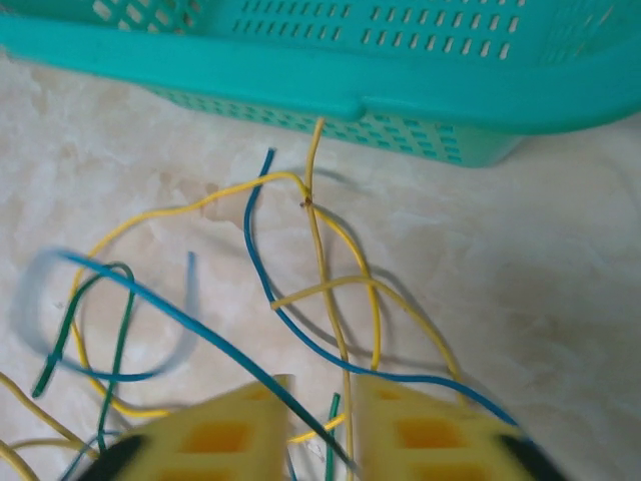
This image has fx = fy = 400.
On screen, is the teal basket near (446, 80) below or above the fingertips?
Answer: Above.
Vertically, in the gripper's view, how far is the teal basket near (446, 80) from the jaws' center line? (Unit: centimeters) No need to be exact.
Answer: Up 7 cm.
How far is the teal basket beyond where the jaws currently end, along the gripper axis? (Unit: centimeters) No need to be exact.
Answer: 2 cm.
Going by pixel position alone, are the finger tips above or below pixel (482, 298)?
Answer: Below.
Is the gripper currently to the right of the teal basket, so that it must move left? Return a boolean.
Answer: False
